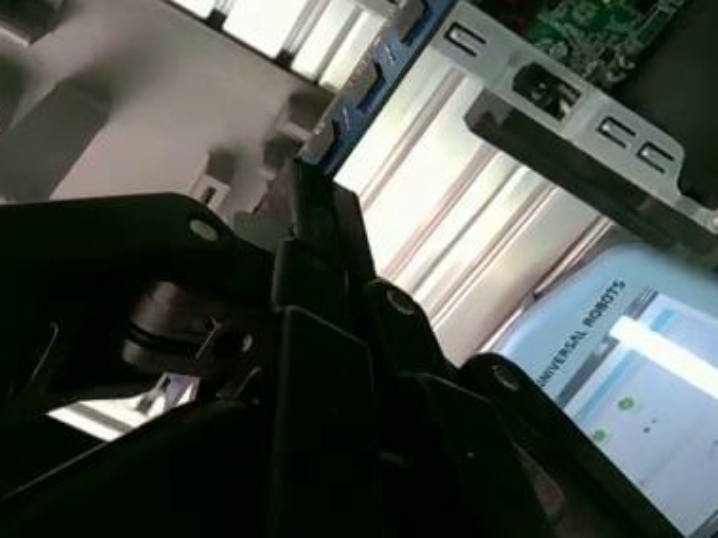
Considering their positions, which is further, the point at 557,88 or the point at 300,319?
the point at 557,88

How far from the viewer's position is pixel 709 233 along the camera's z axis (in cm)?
26.4

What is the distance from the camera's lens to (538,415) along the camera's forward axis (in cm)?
11.9

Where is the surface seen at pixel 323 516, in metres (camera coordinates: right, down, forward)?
(-0.003, 0.023, 0.071)

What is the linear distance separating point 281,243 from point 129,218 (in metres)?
0.029

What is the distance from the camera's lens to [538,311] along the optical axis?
425 millimetres

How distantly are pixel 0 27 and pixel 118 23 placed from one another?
6.1 cm

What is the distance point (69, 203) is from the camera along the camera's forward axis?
0.098 metres

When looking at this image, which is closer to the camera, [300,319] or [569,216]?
[300,319]

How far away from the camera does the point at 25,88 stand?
14.67 inches

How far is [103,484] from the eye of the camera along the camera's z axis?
0.067 metres

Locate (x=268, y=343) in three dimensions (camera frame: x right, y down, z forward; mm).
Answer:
(-12, 10, 98)

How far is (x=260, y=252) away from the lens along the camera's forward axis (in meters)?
0.122

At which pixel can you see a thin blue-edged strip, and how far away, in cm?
[413,16], 15.6 cm

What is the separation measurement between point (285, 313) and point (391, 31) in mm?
85

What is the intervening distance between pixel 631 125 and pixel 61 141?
235 millimetres

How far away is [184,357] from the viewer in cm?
10.8

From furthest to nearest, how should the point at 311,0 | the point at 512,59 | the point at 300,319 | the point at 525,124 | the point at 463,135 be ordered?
the point at 463,135, the point at 311,0, the point at 525,124, the point at 512,59, the point at 300,319
